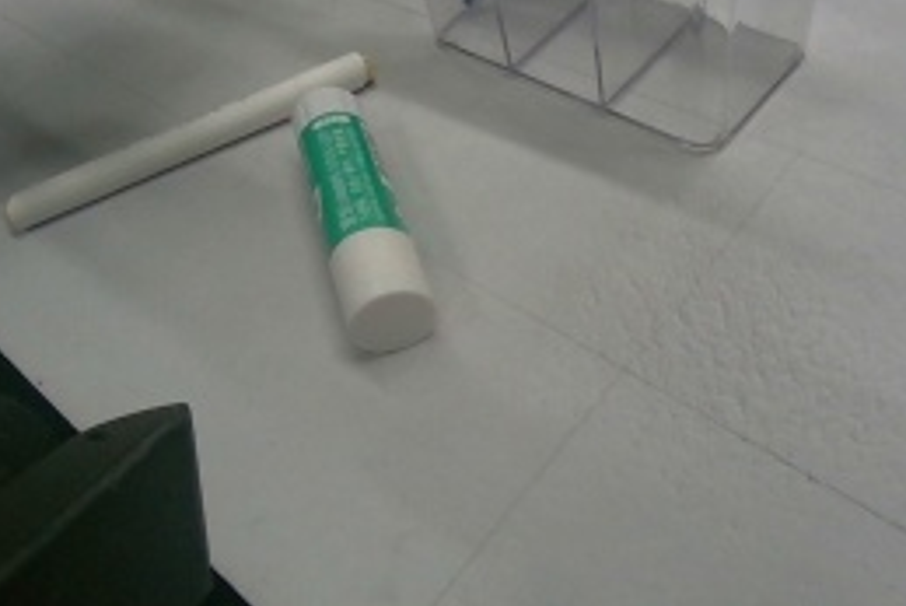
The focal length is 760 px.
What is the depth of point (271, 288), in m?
0.247
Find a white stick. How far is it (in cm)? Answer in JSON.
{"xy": [166, 148], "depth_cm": 27.9}
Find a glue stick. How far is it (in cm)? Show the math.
Pixel: (383, 288)
Opposite edges: (324, 230), (394, 207)
Size in pixels = √((394 − 324)² + (230 − 207)²) = 74 px
True size ≈ 2.1 cm
Distance from the camera = focal length × true size ÷ size in pixels = 760 × 2.1 ÷ 74 = 21.6 cm
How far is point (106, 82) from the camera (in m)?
0.326
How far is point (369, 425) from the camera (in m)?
0.214
